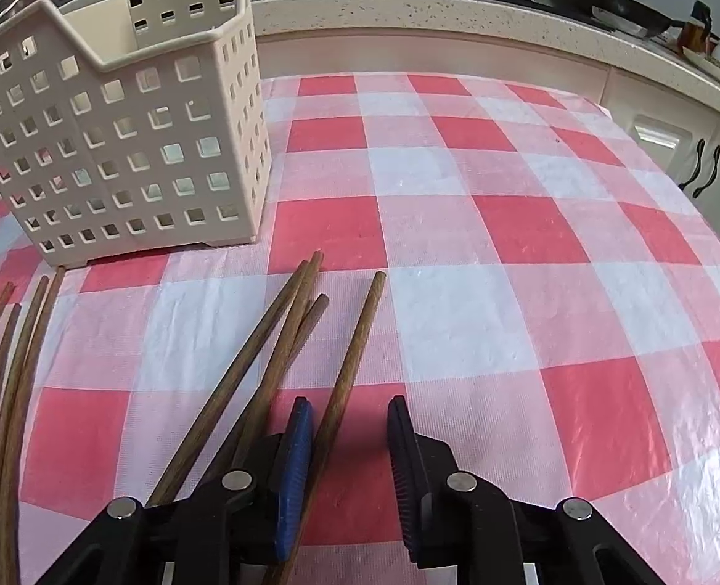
Next: the chopstick at x=342, y=384 or the spot at x=658, y=179, which is closer to the camera? Reply in plain English.

The nearer to the camera, of the chopstick at x=342, y=384 and the spot at x=658, y=179, is the chopstick at x=342, y=384.

Say how far the chopstick at x=342, y=384 is from the perforated caddy at x=114, y=144. Reply in plain English.

The segment joining the chopstick at x=342, y=384 and the perforated caddy at x=114, y=144 has a length of 0.138 m.

How far is the spot at x=288, y=511 to the spot at x=387, y=426? Reply in plain English.

The distance of the spot at x=288, y=511 from the spot at x=387, y=426 is about 0.060 m.

How far apart are the spot at x=193, y=308 and the spot at x=457, y=160 in real space, point to point? Reply in plain English.

The distance separating the spot at x=193, y=308 and the spot at x=457, y=160 is roughly 0.186 m.

